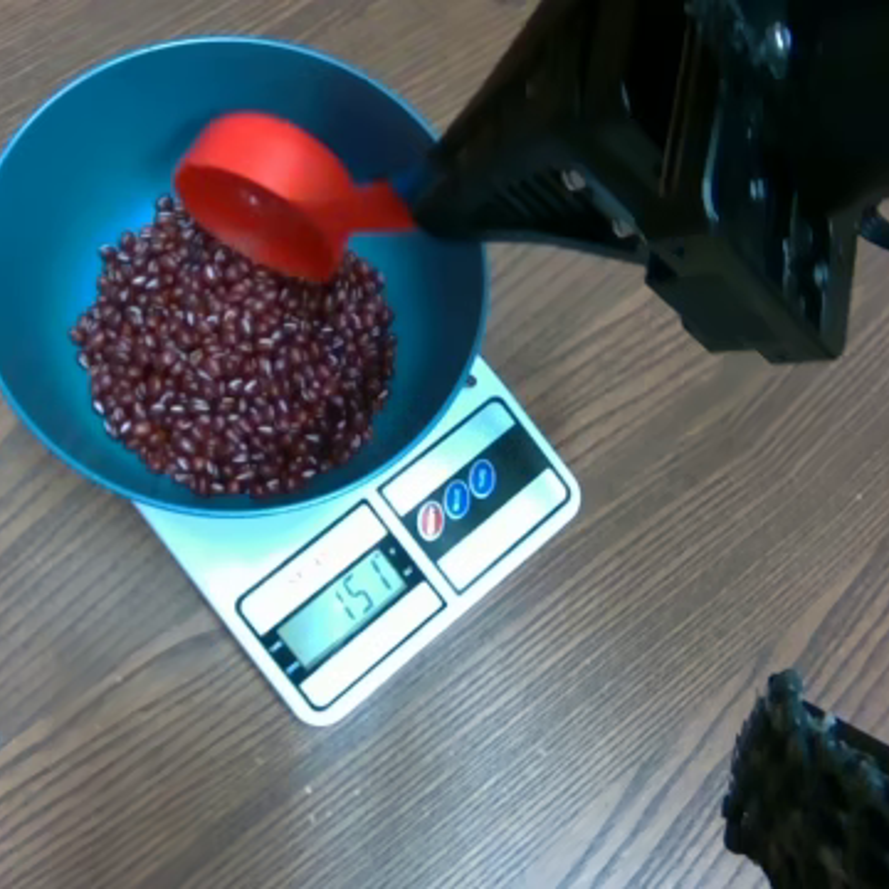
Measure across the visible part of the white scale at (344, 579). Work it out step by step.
Actual size ≈ 15.1 cm
Edges: (225, 624), (515, 403)
Size in pixels = √((515 - 225)² + (624 - 403)²) = 365 px
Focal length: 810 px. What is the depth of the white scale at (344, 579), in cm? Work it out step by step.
Depth = focal length × actual size / size in pixels = 810 × 15.1 / 365 = 33.5 cm
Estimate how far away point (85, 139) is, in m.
0.282
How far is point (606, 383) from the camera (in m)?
0.377
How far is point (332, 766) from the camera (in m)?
0.323
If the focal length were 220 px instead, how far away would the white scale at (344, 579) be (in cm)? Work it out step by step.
Depth = focal length × actual size / size in pixels = 220 × 15.1 / 365 = 9.1 cm
